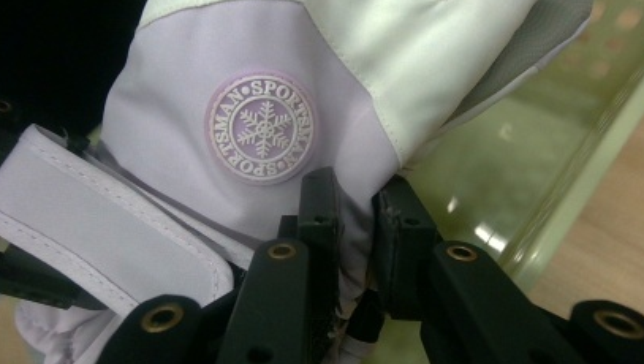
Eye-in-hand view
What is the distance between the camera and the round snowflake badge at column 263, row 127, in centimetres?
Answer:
9.1
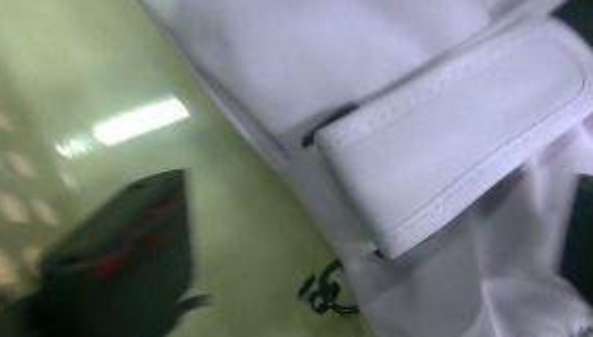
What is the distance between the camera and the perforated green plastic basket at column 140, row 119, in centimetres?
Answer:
15.1
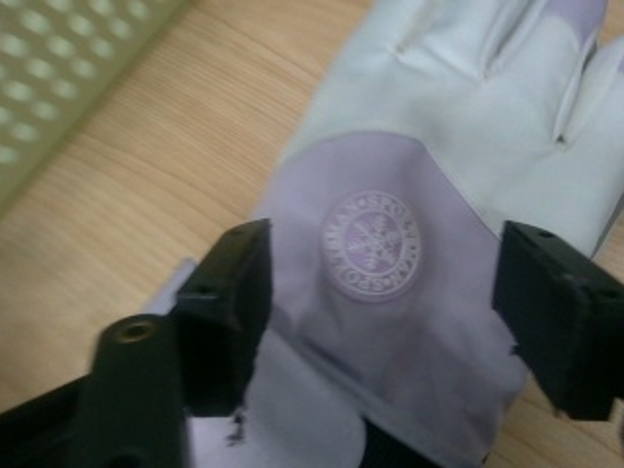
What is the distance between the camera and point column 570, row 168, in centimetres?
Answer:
10.6
